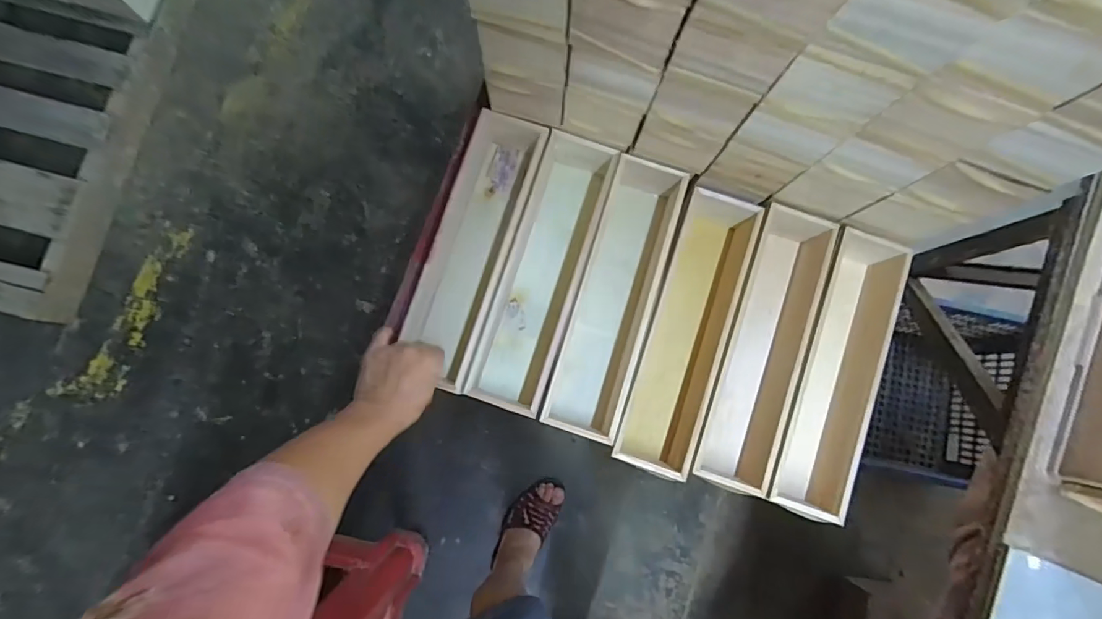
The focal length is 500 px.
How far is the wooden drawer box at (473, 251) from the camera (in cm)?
71.0
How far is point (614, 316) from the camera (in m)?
0.67
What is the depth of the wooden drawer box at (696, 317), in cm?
71.9
